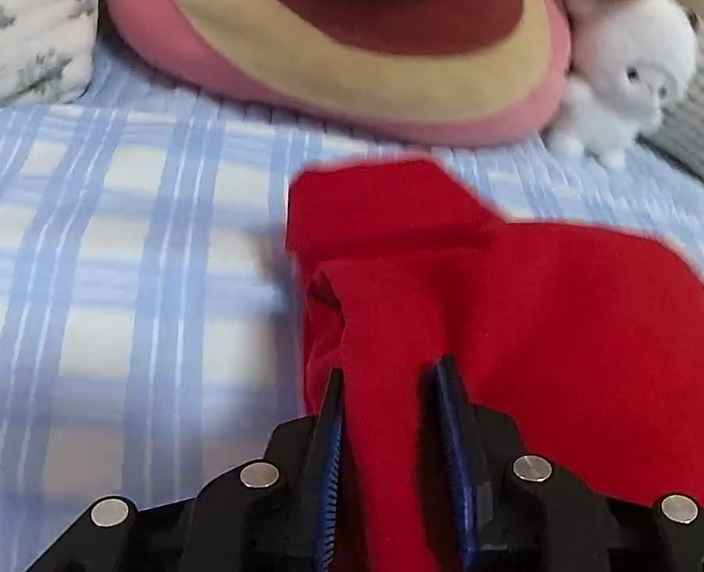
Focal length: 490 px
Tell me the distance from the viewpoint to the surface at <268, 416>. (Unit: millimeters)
178 mm
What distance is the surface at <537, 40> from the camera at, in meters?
0.271 m
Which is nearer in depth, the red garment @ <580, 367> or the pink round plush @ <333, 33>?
the red garment
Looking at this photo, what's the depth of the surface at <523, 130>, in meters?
0.322 m
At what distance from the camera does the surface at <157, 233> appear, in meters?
0.211 m
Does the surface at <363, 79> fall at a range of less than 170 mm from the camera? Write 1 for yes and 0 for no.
0
